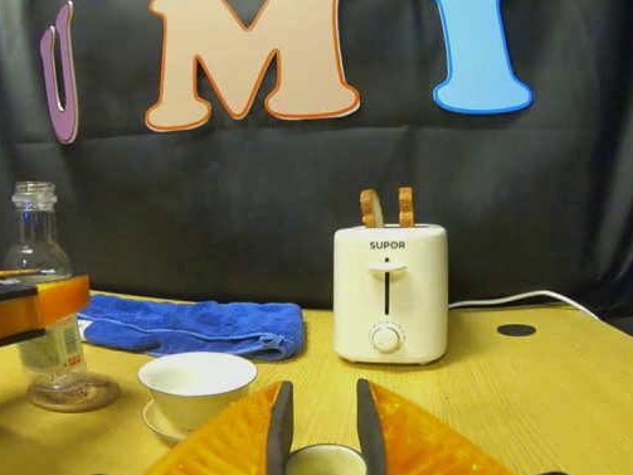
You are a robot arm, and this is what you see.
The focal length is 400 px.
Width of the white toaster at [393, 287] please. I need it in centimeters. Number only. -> 12.4
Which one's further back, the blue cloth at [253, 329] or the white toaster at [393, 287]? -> blue cloth
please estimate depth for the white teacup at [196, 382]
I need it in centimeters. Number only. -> 26.2
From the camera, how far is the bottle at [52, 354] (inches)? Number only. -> 10.2
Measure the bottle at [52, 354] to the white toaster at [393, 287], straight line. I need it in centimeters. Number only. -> 33.5
